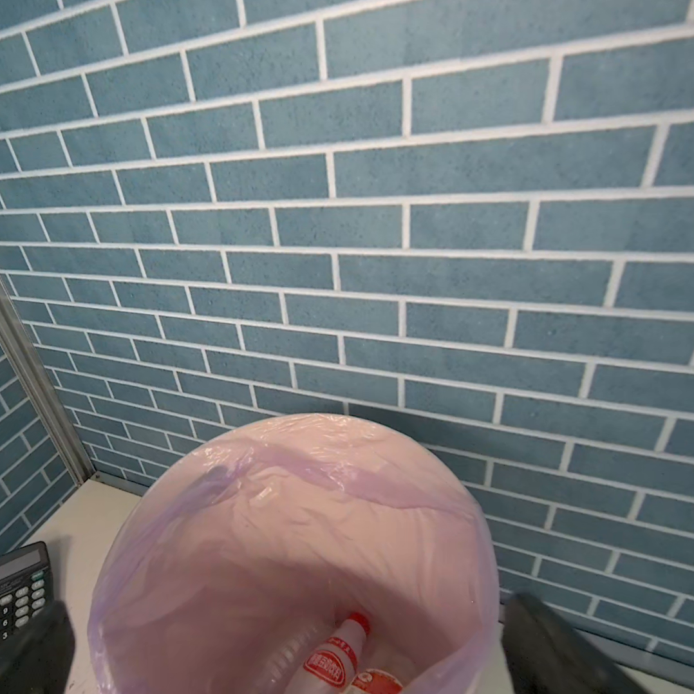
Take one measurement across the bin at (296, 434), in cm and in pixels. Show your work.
Real size ~ 25.1 cm
Opposite edges: (97, 576), (497, 576)
Size in pixels = 497 - 97 = 400 px
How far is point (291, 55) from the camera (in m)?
0.335
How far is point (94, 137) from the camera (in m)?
0.457
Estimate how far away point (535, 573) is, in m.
0.508
